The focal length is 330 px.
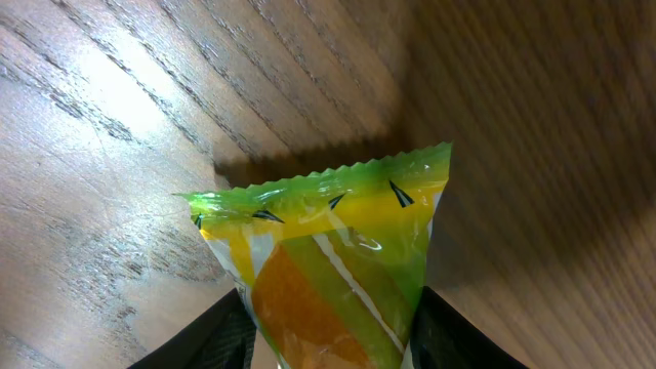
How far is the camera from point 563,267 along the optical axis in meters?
0.105

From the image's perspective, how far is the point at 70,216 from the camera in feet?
0.258

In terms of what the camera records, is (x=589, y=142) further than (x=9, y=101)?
Yes

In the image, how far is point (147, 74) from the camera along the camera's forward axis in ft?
0.224

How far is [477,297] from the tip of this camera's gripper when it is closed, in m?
0.049

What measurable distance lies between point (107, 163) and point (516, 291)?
0.122 meters

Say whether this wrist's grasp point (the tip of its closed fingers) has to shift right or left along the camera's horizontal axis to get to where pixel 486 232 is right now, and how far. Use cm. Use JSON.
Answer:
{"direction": "right", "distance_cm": 4.6}

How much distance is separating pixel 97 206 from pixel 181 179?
0.070 ft

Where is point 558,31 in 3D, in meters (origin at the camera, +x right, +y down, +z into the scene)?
(0.052, -0.035, 0.075)

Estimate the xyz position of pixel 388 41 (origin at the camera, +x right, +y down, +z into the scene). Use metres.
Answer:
(0.013, -0.031, 0.072)

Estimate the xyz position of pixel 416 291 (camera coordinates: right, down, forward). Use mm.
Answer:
(20, 25, 78)

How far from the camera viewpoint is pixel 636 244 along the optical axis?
0.345 ft

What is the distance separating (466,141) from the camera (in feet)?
0.273

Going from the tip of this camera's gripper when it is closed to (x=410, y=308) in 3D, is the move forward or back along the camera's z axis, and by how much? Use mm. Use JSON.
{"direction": "back", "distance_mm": 18}

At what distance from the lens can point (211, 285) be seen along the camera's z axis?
0.301ft

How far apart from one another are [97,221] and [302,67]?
0.202 feet

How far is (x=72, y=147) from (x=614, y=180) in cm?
14.0

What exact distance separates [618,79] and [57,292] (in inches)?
6.03

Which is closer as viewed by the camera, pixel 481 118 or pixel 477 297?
pixel 481 118

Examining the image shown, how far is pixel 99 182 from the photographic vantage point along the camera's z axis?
7.6 centimetres

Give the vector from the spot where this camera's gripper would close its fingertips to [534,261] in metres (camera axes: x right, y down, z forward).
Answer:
(0.064, -0.010, 0.008)

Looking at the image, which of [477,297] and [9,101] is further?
[477,297]

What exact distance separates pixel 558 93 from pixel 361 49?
0.051 meters

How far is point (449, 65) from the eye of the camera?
0.075 m

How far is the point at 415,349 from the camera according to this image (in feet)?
0.274
